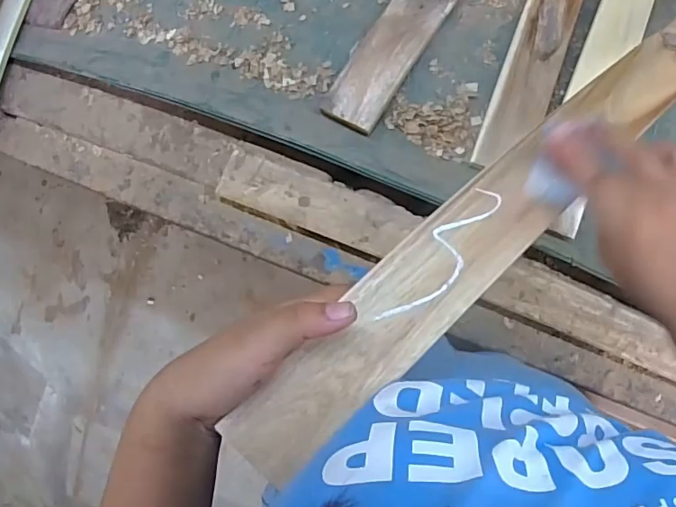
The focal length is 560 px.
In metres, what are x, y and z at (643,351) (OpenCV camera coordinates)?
(0.314, 0.097, 0.504)

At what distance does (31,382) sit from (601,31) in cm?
147.1

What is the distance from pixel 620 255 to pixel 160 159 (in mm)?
465

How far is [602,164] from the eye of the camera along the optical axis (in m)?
0.32

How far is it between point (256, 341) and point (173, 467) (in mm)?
92

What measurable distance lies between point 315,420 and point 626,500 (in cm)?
17.2

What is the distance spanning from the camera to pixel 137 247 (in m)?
1.30

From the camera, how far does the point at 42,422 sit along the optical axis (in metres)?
1.31

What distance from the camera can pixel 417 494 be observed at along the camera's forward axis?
0.20 m

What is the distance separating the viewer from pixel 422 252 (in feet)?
1.09

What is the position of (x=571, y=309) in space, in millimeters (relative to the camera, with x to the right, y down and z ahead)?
(230, 54, 513)

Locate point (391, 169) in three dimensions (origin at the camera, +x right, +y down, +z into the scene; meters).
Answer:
(0.050, -0.081, 0.533)

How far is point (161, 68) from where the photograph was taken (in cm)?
57.1

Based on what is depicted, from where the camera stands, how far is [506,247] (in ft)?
1.11

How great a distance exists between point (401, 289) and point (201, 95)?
1.145 feet

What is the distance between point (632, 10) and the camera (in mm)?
523

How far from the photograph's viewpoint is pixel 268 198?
1.787 feet
